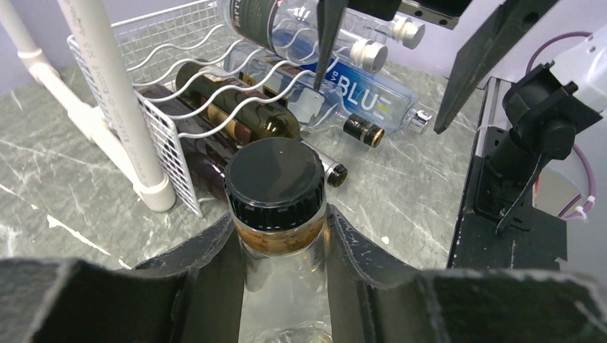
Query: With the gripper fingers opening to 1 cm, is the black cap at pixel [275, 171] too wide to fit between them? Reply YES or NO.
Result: YES
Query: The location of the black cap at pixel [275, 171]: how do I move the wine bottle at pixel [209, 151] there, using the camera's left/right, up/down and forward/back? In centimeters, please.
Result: Right by 9.8 cm, then down by 2.4 cm, then back by 26.1 cm
